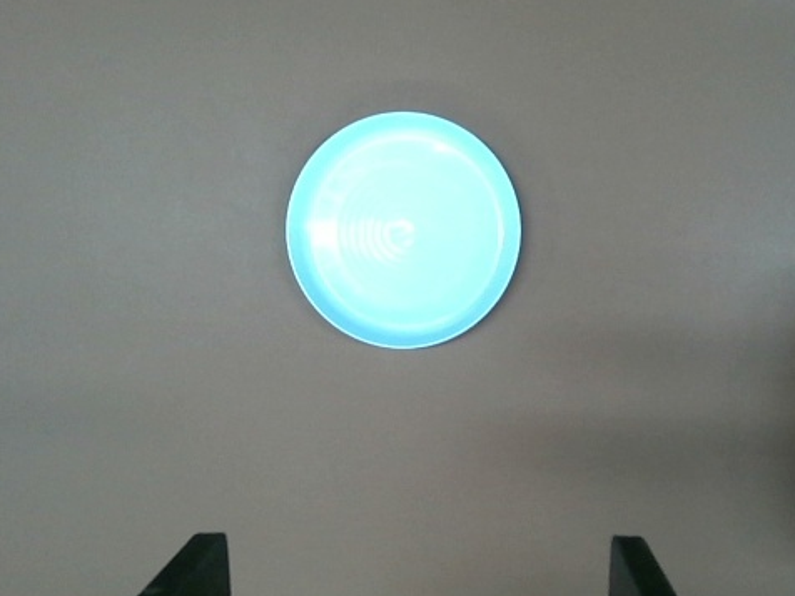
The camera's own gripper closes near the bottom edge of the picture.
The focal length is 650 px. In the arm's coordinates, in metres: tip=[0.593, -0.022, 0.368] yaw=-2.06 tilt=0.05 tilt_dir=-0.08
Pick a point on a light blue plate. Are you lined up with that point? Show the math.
Light blue plate: pixel (405, 216)
Where the gripper would land: (457, 385)
Error right in the image ≈ -0.040 m
Error up in the image ≈ 0.139 m
Image right, in the arm's axes = (cos(yaw), sin(yaw)) = (cos(-2.06), sin(-2.06)) = (-0.470, -0.883)
Image up, in the arm's axes = (-sin(yaw), cos(yaw)) = (0.883, -0.470)
Move = error right × image right + error up × image up = -0.040 × (-0.470, -0.883) + 0.139 × (0.883, -0.470) = (0.142, -0.030) m
Target = tip + move = (0.593, -0.022) + (0.142, -0.030) = (0.735, -0.052) m
Length of the move = √(0.142² + (-0.030)²) = 0.145 m
Lined up (within 0.02 m)? 0.145 ≥ 0.02, so no
